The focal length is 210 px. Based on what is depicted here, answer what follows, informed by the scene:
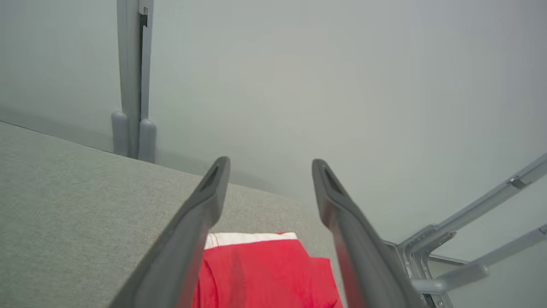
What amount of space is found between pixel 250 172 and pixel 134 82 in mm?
384

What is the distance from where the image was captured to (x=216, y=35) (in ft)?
1.38

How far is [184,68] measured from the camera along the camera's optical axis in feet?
1.52

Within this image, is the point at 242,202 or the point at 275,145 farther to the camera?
the point at 275,145

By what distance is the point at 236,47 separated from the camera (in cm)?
43.6

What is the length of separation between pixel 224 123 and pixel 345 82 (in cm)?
31.4

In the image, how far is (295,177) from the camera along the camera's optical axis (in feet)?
2.22

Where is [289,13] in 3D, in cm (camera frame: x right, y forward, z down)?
(3.3, 39.6, -26.4)

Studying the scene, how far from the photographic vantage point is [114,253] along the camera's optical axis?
209 millimetres

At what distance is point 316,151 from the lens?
0.61m

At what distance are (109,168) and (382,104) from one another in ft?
1.85

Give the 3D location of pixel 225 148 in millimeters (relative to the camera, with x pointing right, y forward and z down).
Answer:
(-133, 605, -9)

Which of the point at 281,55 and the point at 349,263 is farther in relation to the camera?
the point at 281,55

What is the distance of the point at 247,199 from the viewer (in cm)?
34.9

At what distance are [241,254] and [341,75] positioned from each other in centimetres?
41.6

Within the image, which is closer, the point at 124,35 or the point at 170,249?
the point at 170,249

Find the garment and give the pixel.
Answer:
[265, 273]

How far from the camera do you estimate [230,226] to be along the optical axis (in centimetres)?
28.9
